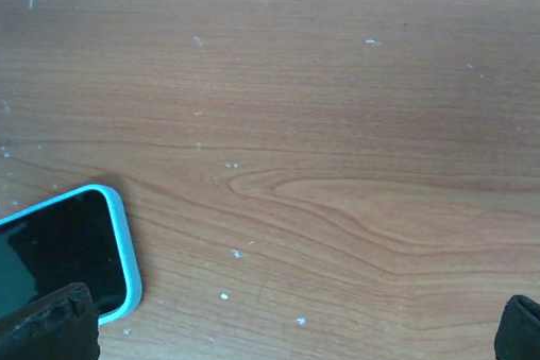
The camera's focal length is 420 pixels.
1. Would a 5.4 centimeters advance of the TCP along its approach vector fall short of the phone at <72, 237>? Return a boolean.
True
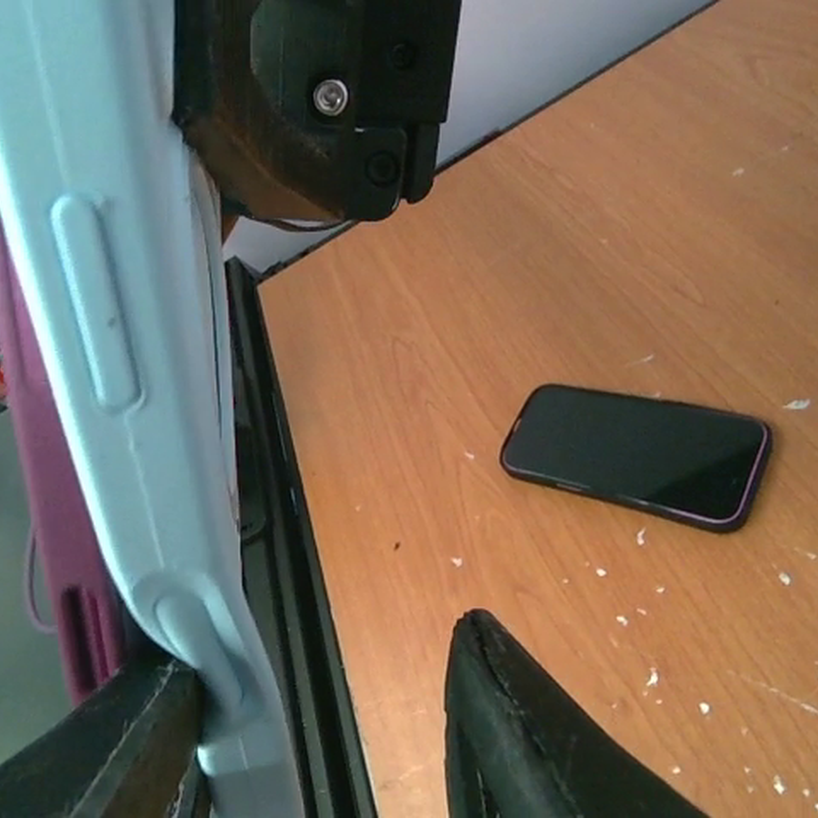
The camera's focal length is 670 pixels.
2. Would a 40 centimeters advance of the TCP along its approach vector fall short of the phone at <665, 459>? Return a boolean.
False
